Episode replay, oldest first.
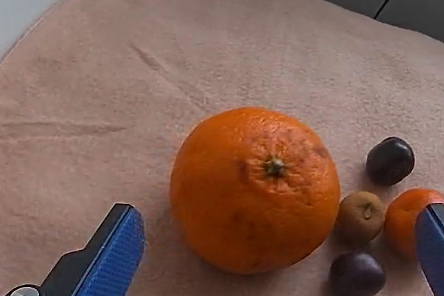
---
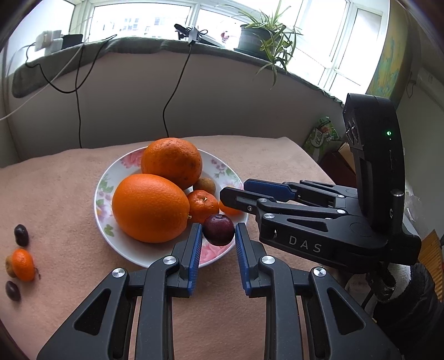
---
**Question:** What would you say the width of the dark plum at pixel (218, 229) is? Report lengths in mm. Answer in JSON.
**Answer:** {"value_mm": 23}

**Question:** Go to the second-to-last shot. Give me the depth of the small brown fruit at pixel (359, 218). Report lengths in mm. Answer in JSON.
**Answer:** {"value_mm": 196}

